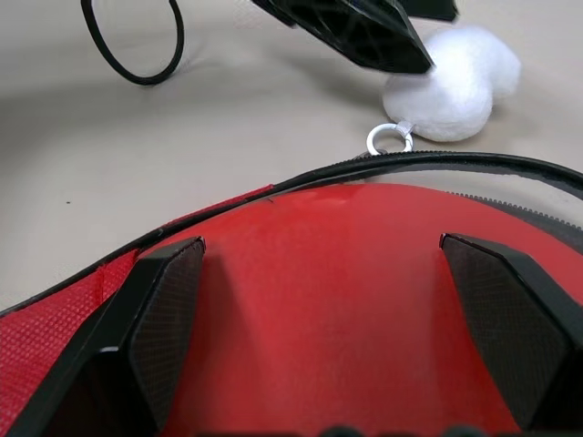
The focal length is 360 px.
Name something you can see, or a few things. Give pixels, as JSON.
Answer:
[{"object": "zipper ring", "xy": [384, 139]}]

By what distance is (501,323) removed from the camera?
0.240ft

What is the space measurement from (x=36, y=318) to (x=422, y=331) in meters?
0.103

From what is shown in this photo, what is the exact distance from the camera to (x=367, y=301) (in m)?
0.093

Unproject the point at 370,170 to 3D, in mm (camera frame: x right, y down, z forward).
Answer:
(30, -18, 130)

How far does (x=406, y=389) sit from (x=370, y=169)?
0.075 m

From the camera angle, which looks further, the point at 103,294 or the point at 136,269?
the point at 103,294

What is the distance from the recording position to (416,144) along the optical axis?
17.2 cm

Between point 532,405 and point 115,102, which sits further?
point 115,102

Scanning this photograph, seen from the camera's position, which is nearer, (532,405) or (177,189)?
(532,405)

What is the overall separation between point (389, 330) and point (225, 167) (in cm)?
10.7

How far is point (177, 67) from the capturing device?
0.234 meters

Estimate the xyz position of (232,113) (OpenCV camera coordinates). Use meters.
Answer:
(-0.030, -0.059, 0.196)

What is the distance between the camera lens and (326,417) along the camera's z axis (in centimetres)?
8.0

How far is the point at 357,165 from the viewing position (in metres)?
0.129

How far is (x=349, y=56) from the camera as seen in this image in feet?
0.562

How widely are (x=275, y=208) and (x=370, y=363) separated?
0.173 feet

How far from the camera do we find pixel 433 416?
0.256ft
